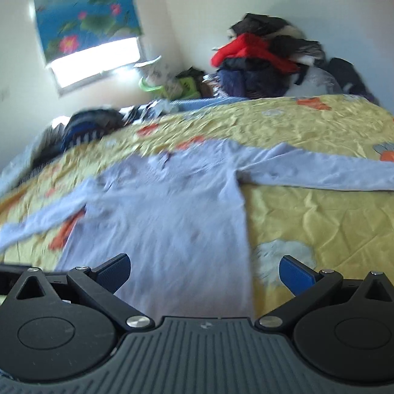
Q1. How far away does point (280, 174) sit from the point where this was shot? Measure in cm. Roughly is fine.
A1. About 33 centimeters.

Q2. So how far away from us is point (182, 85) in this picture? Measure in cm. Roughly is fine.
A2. About 234 centimeters.

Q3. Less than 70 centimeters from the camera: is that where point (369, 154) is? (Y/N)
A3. Y.

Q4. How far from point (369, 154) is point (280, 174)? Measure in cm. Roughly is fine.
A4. About 19 centimeters.

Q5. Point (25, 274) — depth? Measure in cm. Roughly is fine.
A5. About 7 centimeters.

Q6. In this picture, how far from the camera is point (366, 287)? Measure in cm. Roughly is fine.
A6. About 6 centimeters.

